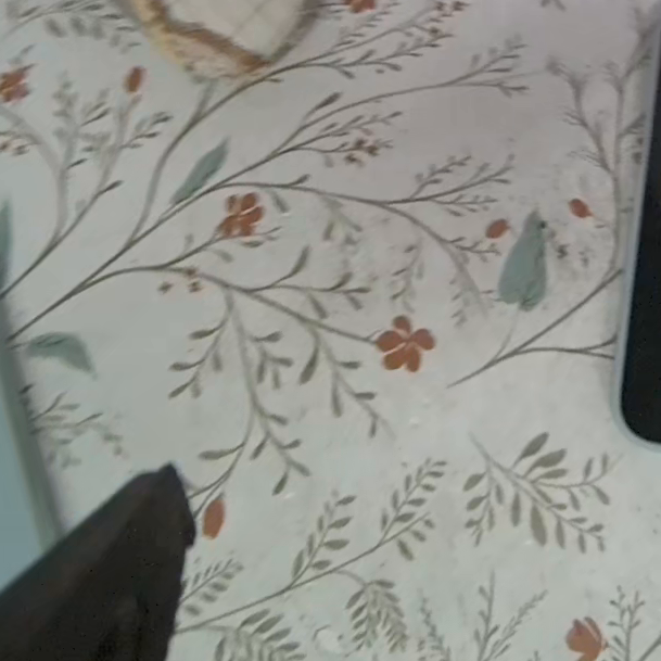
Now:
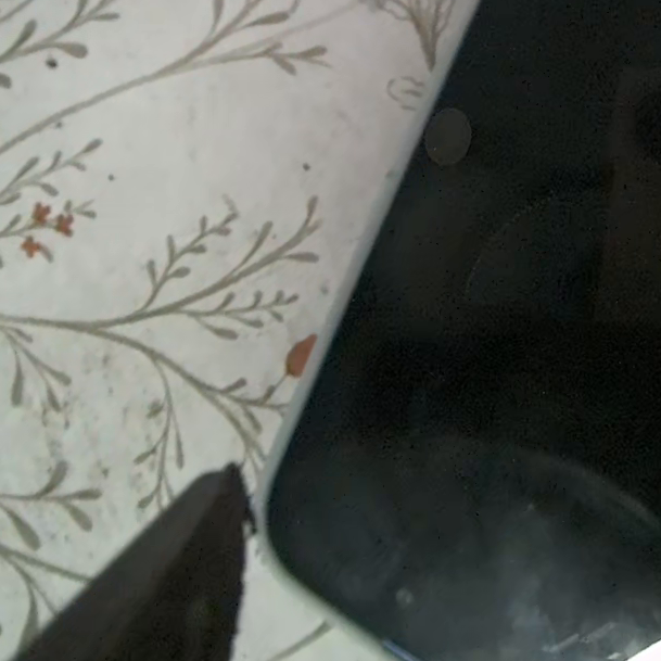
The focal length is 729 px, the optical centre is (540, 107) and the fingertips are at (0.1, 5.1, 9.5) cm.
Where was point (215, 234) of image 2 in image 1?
[457, 165]
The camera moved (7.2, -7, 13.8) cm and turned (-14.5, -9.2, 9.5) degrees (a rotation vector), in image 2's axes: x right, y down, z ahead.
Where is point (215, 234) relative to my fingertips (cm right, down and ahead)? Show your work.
Match in image 1: (457, 165)
Lens distortion: small
Without the rotation = (457, 165) rotated by (14.5, 9.2, -9.5) degrees = (570, -17)
Shift in x = 570 - 215 = 355 px
Pixels from centre = 570 - 540 = 30 px
Depth = (focal length * move right - pixels from centre * move ahead) / shift = (729 * 7.2 - 30 * 13.8) / 355 = (5248.8 - 414) / 355 = 4834.8 / 355 = 13.6 cm
Right of the camera ≈ -6.1 cm
Down from the camera ≈ 2.2 cm
From the fingertips = (right, down, depth) - fingertips = (-6.1, 2.2, 13.6) - (0.1, 5.1, 9.5) = (-6.2, -2.9, 4.1) cm
If I closed now, would that point be between the fingertips? no
